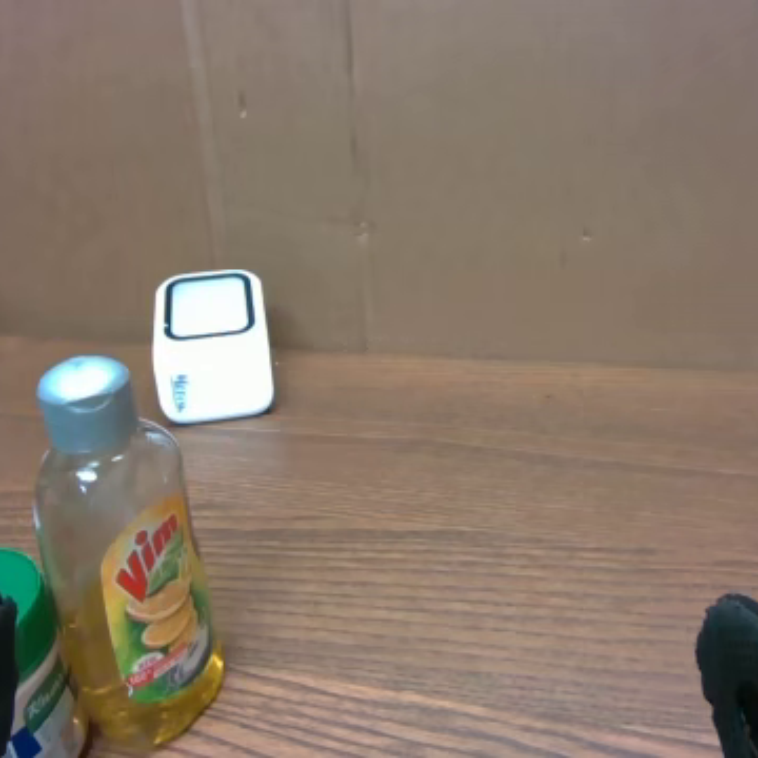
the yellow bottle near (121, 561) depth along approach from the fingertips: 0.125 meters
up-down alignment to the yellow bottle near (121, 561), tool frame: down: 0.093 meters
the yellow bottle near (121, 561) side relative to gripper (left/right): left
